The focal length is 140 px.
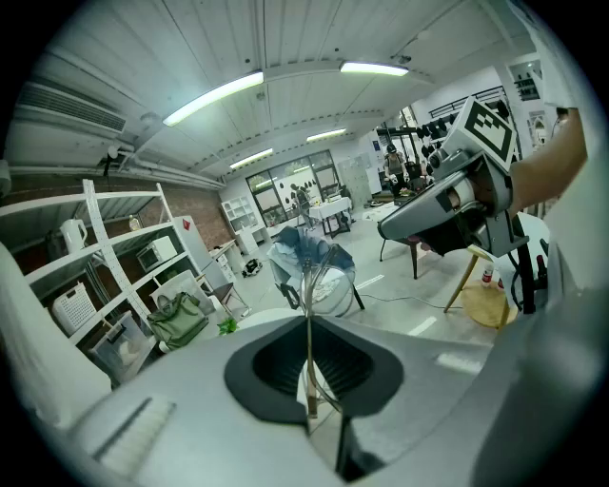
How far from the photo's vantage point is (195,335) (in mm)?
846

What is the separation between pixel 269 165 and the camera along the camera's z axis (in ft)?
14.578

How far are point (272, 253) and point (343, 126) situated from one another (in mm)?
4705

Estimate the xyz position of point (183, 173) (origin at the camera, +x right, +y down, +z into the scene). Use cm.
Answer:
(-247.1, -142.7, 219.0)

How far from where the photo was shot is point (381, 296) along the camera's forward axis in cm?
120.8

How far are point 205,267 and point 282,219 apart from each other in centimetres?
328.4

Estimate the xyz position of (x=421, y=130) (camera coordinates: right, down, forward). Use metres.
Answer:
(2.303, -2.292, 1.966)

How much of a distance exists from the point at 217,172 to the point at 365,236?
461.7cm

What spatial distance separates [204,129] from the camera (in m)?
1.798

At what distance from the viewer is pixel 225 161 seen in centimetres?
330.6

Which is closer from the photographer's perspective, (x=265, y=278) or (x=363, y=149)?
(x=265, y=278)

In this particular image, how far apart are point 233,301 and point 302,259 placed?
1.673 meters

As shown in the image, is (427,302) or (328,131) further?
(328,131)

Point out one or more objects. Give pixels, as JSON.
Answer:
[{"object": "thin temple", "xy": [309, 360]}]

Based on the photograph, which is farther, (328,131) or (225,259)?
(328,131)

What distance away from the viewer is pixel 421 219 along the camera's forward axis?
0.122 meters

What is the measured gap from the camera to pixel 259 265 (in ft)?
9.504

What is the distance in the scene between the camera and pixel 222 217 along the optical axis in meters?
4.291
